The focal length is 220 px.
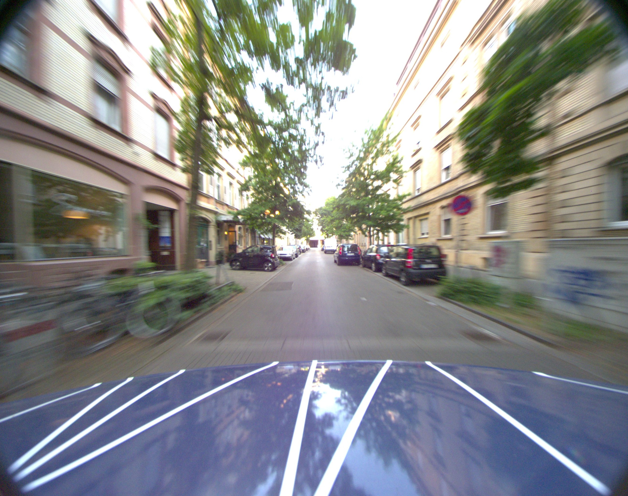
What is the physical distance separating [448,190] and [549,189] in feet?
20.0

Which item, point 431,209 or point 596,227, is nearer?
point 596,227

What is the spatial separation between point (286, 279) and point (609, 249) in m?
9.67

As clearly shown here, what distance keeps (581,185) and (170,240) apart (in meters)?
16.3

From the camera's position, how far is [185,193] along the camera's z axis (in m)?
5.73

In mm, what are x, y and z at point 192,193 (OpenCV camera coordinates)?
(-3195, -1478, 5719)

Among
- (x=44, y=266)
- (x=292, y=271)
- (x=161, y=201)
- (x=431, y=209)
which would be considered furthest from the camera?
(x=431, y=209)

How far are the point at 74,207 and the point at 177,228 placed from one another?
372cm

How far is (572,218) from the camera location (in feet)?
22.1

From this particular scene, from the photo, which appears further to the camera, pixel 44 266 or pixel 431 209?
pixel 431 209

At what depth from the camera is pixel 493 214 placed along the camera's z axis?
10134 millimetres

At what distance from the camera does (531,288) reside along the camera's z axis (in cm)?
669

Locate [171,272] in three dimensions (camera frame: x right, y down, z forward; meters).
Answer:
(-7.62, 1.17, 11.70)

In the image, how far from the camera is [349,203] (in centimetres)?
1480

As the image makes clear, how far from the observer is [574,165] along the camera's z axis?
6.64 m

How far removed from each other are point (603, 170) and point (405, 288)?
614cm

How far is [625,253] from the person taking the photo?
11.4 feet

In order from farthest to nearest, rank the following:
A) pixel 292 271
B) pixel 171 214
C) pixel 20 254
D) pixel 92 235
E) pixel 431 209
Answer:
pixel 431 209
pixel 292 271
pixel 171 214
pixel 92 235
pixel 20 254

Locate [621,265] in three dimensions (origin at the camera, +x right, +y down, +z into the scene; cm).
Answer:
(488, 24, 351)

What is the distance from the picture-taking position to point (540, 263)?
15.9ft

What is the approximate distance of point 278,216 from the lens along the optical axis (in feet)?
51.1

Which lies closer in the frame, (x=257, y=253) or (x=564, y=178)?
(x=564, y=178)

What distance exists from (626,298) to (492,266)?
2812 millimetres
